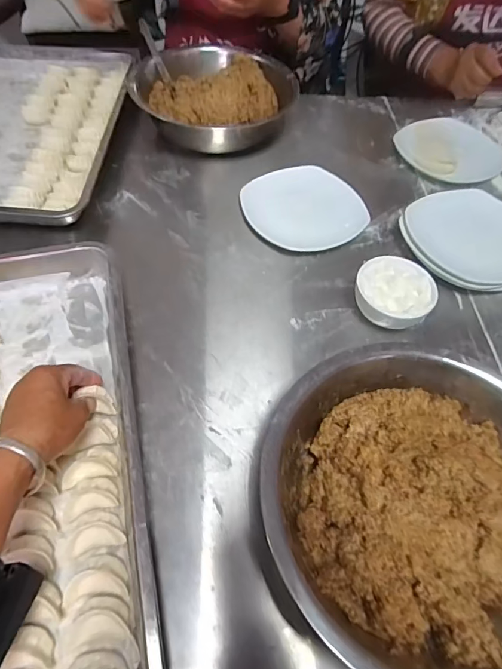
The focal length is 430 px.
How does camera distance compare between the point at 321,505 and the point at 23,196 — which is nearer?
the point at 321,505

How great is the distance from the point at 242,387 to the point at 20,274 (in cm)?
32.5

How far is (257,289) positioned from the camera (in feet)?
1.941

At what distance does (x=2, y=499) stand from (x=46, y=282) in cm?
32.7

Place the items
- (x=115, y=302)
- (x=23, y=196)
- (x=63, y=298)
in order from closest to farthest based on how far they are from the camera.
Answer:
(x=115, y=302) → (x=63, y=298) → (x=23, y=196)

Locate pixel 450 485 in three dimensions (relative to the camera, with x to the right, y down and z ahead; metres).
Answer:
(0.171, 0.129, 0.376)

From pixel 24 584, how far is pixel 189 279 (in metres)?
0.389

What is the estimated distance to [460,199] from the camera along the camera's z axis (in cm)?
65.4

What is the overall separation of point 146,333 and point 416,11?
3.145 ft

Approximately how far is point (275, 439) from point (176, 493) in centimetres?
12.6

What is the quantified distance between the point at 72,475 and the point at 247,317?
0.899 feet

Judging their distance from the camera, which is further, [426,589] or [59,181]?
[59,181]

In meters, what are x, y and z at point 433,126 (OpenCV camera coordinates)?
(0.354, -0.405, 0.840)

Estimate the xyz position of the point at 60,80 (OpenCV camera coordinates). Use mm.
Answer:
(-377, -502, 841)

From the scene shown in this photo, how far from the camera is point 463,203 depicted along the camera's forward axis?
653 millimetres

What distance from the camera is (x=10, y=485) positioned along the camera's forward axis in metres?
0.314

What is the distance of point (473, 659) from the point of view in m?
0.333

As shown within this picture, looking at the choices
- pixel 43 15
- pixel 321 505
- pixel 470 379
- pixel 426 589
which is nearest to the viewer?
pixel 426 589

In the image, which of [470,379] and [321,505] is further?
[470,379]

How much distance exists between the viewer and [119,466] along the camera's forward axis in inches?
16.72

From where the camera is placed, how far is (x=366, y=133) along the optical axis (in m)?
0.839

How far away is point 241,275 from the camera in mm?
607

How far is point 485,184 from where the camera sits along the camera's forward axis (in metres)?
0.750
